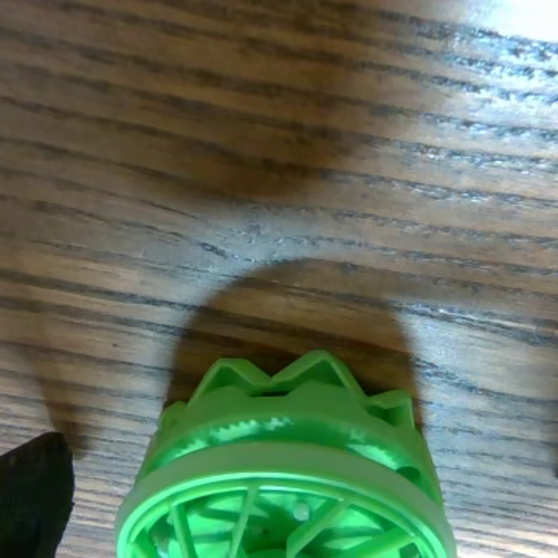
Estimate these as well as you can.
How much space is there between your fingertips and the green toy (cm)? Roughly is fine. Just the number.
=> 3
